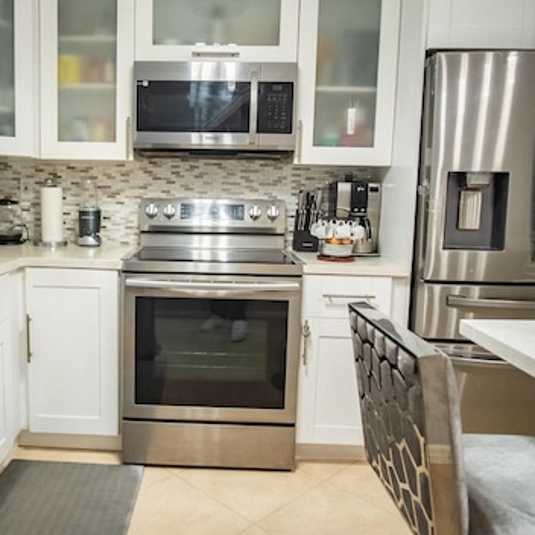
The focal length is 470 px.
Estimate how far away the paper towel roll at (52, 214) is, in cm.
233.8
